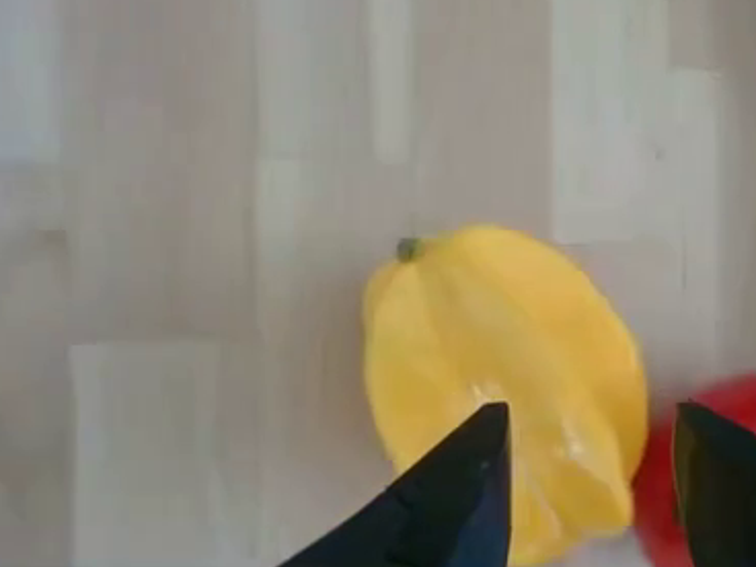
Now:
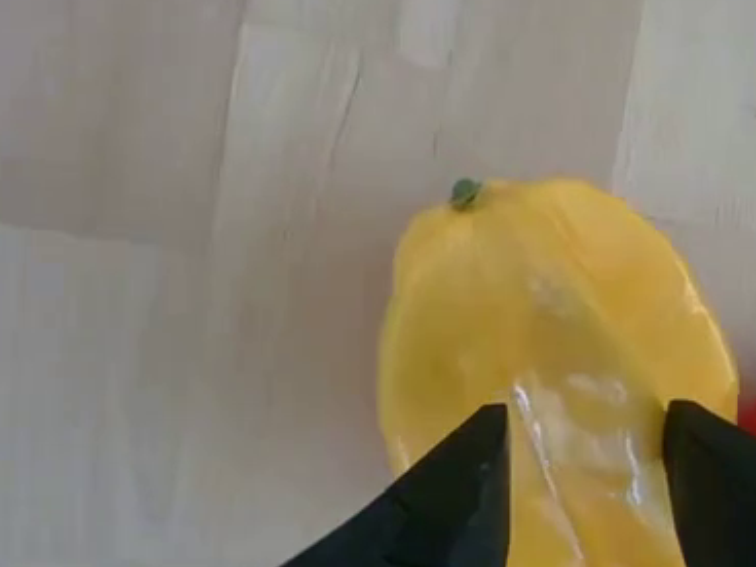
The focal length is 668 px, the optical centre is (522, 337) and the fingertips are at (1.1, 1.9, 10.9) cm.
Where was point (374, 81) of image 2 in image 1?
[357, 181]
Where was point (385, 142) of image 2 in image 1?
[374, 227]
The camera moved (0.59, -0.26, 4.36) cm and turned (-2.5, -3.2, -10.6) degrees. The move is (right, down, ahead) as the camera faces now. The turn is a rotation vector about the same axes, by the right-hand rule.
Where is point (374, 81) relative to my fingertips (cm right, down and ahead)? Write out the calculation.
In image 1: (357, 181)
Lens distortion: small
With the camera's turn undone = (357, 181) rotated by (2.5, 3.2, 10.6) degrees = (428, 128)
Parallax in x = 428 - 374 = 54 px
Pixels from centre = 428 - 522 = -94 px
Depth = (focal length × move right - pixels from centre × move ahead) / parallax = (668 × 0.59 - (-94) × 4.36) / 54 = (394.12 - (-409.84)) / 54 = 803.96 / 54 = 14.9 cm
Right of the camera = (x - centre x) × depth / focal length = (374 - 522) × 14.9 / 668 = -3.3 cm
Down from the camera = (y - centre y) × depth / focal length = (81 - 337) × 14.9 / 668 = -5.7 cm
From the fingertips = (right, down, depth) - fingertips = (-3.3, -5.7, 14.9) - (1.1, 1.9, 10.9) = (-4.4, -7.6, 4.0) cm
Between the fingers? no
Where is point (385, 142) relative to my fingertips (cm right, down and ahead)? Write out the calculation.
In image 1: (374, 227)
Lens distortion: small
With the camera's turn undone = (374, 227) rotated by (2.5, 3.2, 10.6) degrees = (437, 176)
Parallax in x = 437 - 385 = 52 px
Pixels from centre = 437 - 522 = -85 px
Depth = (focal length × move right - pixels from centre × move ahead) / parallax = (668 × 0.59 - (-85) × 4.36) / 52 = (394.12 - (-370.6)) / 52 = 764.72 / 52 = 14.7 cm
Right of the camera = (x - centre x) × depth / focal length = (385 - 522) × 14.7 / 668 = -3.0 cm
Down from the camera = (y - centre y) × depth / focal length = (142 - 337) × 14.7 / 668 = -4.3 cm
From the fingertips = (right, down, depth) - fingertips = (-3.0, -4.3, 14.7) - (1.1, 1.9, 10.9) = (-4.1, -6.2, 3.8) cm
Between the fingers? no
